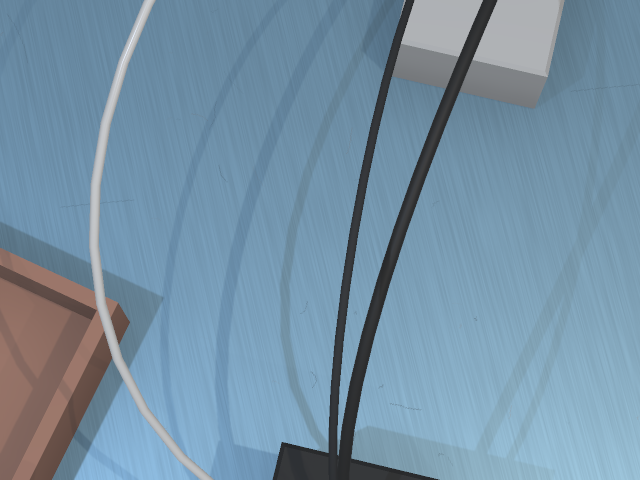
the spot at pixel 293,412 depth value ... 34.9 inches.
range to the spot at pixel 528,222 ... 35.7 inches.
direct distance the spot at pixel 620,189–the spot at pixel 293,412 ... 8.1 inches.
